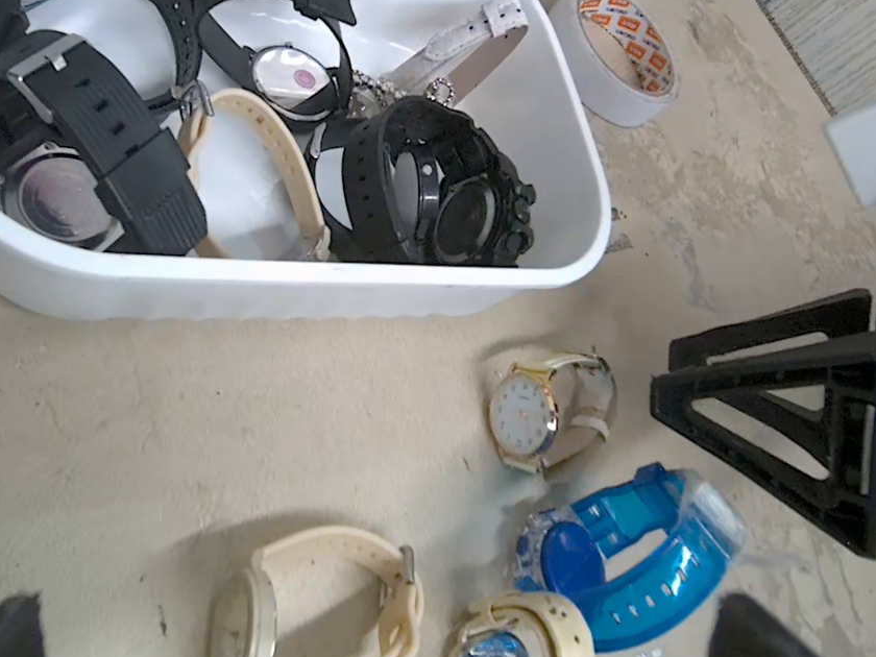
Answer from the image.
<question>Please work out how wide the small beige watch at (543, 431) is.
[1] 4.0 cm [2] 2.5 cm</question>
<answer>[1] 4.0 cm</answer>
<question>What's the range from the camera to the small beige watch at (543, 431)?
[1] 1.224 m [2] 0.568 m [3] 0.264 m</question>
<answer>[3] 0.264 m</answer>
